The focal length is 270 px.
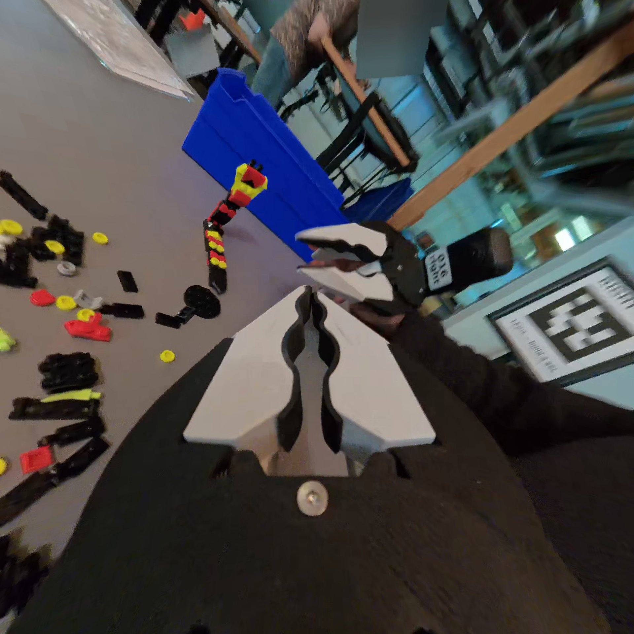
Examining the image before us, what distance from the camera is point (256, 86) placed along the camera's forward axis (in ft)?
6.00

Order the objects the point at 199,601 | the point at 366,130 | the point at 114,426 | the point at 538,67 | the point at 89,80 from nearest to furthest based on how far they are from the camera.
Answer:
the point at 199,601
the point at 114,426
the point at 89,80
the point at 366,130
the point at 538,67

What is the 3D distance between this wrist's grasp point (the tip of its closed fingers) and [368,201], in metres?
1.86

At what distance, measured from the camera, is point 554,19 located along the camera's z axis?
101.89 inches

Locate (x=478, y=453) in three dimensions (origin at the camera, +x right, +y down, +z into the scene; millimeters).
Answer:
(38, 32, 62)

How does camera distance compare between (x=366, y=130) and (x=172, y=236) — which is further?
(x=366, y=130)

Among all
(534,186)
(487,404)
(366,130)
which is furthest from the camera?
(534,186)

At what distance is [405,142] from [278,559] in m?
1.75

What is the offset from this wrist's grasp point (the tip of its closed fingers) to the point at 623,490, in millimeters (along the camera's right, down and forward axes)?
(238, 149, 54)

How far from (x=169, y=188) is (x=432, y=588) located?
346 mm

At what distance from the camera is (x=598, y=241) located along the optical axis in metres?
2.36

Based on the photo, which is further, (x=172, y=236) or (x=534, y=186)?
(x=534, y=186)

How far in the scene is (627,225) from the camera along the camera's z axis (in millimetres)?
2278

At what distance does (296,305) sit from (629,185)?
3917mm

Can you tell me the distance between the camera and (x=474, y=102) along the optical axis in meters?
4.21

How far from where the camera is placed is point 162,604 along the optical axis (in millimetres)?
38

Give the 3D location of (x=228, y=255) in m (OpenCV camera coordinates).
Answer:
(-0.099, -0.068, 0.296)

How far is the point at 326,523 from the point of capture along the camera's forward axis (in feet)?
0.15

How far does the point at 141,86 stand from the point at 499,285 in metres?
4.40

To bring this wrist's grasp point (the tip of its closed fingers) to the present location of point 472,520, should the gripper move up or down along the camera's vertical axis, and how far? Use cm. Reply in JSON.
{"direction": "down", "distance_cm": 5.1}

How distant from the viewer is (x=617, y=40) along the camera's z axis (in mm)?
1903

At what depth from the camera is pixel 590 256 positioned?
7.739 ft

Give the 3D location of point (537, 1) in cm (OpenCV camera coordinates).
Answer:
(228.4, -327.4, 276.0)

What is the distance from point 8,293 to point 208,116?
302 mm

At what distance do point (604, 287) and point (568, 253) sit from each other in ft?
8.10

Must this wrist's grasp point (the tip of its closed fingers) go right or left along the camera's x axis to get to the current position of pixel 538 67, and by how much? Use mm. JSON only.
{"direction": "right", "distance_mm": 2342}

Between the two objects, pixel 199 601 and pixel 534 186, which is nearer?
pixel 199 601
